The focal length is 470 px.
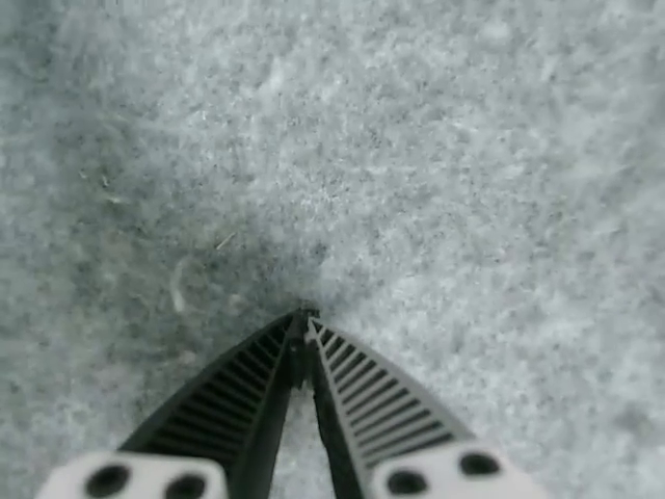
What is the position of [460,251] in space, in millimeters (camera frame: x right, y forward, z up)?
(32, 118, -1)

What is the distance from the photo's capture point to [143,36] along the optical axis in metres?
0.124

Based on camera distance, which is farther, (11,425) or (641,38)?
(11,425)

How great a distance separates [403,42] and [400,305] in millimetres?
66

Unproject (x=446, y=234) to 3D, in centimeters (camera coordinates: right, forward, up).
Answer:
(2.8, 11.8, 0.3)

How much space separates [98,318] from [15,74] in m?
0.071

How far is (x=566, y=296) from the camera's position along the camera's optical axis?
116 mm

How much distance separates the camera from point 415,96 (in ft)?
0.386

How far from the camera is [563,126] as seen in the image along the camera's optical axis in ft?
0.375

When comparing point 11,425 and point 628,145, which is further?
point 11,425

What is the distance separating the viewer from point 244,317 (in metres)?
0.125

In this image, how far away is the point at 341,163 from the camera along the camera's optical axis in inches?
4.73

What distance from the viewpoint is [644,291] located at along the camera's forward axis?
0.374 feet

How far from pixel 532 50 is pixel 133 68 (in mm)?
102

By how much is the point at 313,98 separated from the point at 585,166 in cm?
6.9

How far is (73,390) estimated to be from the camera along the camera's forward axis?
5.16 inches

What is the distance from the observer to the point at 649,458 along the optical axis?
11.5cm

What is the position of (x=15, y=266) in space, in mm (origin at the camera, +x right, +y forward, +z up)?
(-89, 131, -5)

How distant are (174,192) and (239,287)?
31mm
